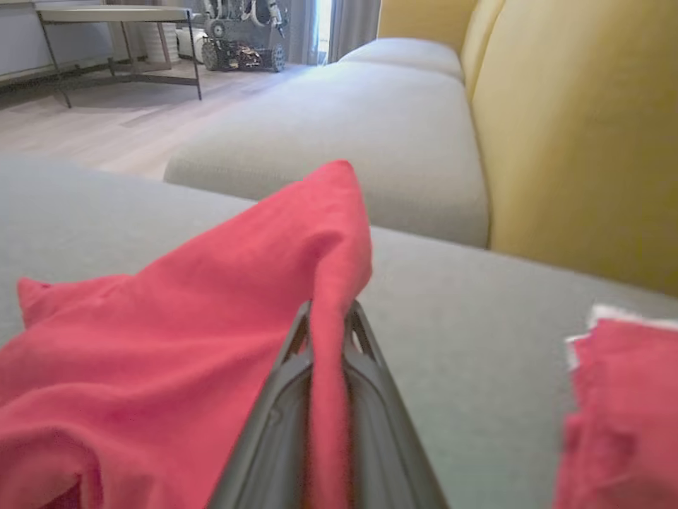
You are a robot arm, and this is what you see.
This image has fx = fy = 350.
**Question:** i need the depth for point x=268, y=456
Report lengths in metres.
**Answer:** 0.06 metres

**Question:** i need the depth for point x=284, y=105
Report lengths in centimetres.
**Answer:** 77 centimetres

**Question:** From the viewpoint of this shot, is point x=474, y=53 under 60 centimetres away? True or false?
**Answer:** false

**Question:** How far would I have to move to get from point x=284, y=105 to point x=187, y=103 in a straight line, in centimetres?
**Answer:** 165 centimetres

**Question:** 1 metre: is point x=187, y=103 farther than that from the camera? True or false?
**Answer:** true

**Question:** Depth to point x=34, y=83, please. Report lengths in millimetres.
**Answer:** 2210 millimetres

